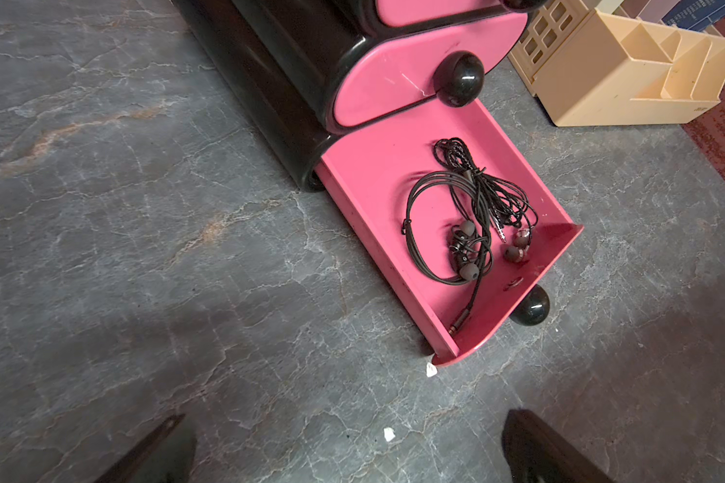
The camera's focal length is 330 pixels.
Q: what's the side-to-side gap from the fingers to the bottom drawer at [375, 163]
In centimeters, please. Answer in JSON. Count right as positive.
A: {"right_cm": 2.0}
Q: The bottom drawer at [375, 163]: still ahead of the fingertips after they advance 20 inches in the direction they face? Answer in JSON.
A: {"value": false}
